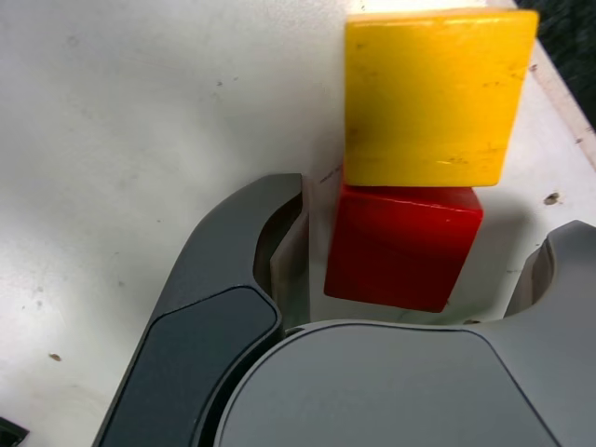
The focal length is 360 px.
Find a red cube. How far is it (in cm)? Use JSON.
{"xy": [401, 247], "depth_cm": 10.8}
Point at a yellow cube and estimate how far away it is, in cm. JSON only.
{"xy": [433, 92], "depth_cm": 8.5}
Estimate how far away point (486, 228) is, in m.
0.140
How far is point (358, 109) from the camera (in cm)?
9.0
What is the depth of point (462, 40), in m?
0.078
